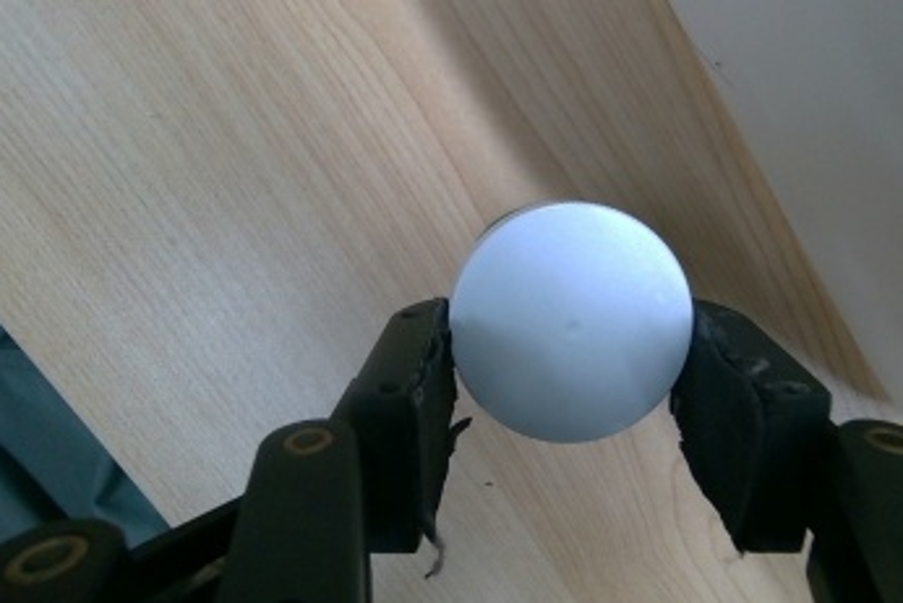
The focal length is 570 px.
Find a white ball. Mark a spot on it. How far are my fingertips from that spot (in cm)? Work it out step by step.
Where the fingertips would meet: pixel (563, 345), depth ≈ 11.2 cm
White ball: pixel (570, 319), depth ≈ 8.8 cm
Ahead = object depth - fingertip depth = 8.8 - 11.2 = -2.4 cm
Right of the fingertips ≈ -0.1 cm
Down from the fingertips ≈ -0.5 cm
Distance = √(ahead² + right² + down²) = √((-2.4)² + (-0.1)² + (-0.5)²) = 2.5 cm
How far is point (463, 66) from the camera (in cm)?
13.4
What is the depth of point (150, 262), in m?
0.139
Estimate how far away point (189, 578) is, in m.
0.063
